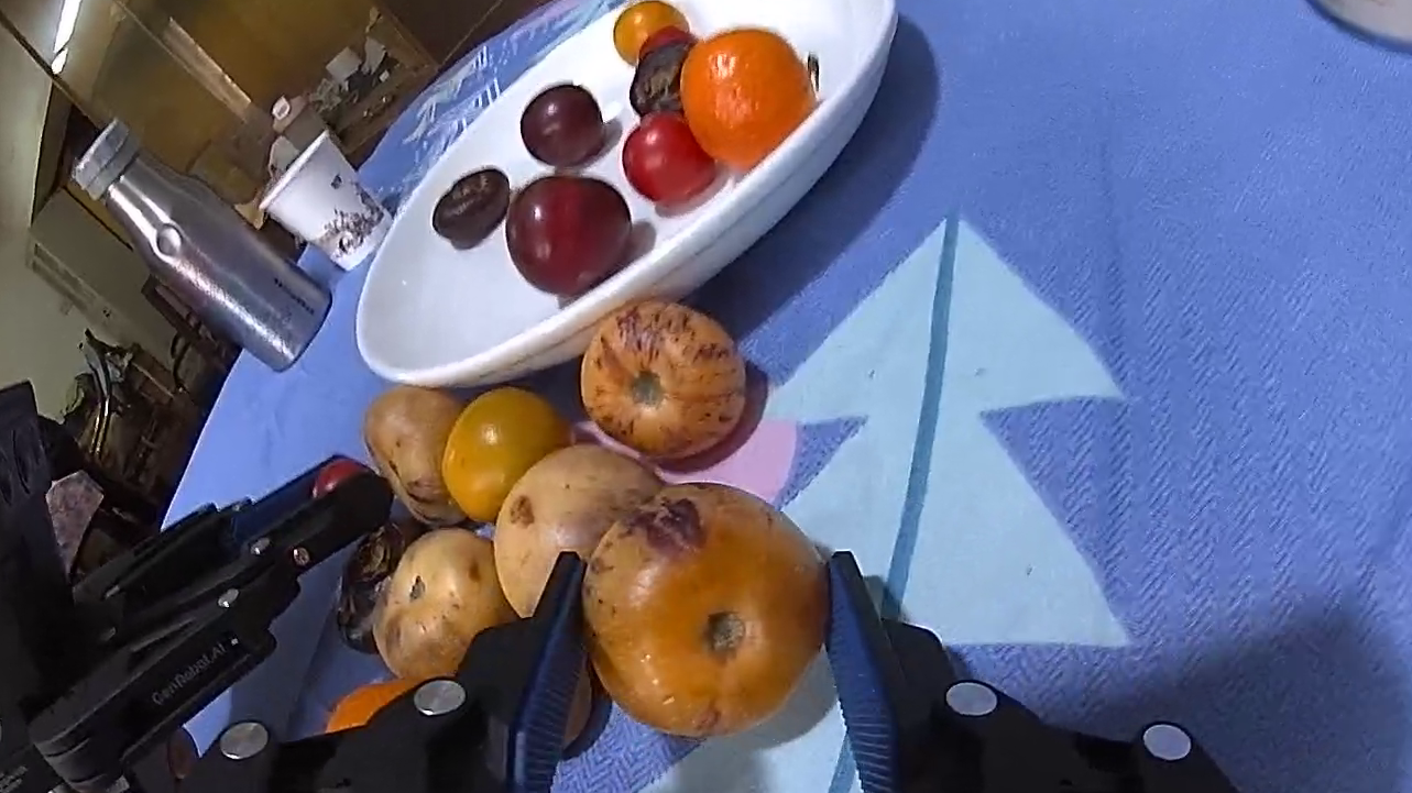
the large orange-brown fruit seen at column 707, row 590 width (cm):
4.0
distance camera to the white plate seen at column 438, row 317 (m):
0.274
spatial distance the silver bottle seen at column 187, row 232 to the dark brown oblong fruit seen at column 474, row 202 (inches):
9.1
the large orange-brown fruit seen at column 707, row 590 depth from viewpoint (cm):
10.2
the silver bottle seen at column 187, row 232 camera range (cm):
33.1
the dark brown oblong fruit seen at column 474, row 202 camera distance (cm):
29.2
